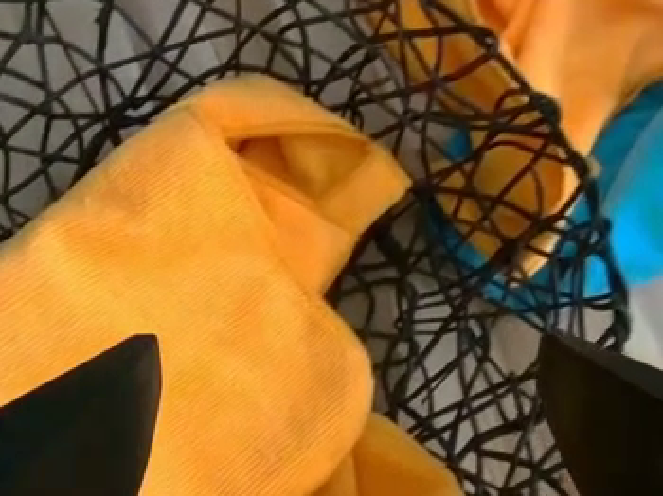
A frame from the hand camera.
Suppose the lens faces north horizontally: is the teal-blue microfiber towel at (x=656, y=139) more to the west or east of the image centre?

east

If this photo were flipped horizontally, which side would the orange towel at (x=601, y=16) be on, left or right?

left

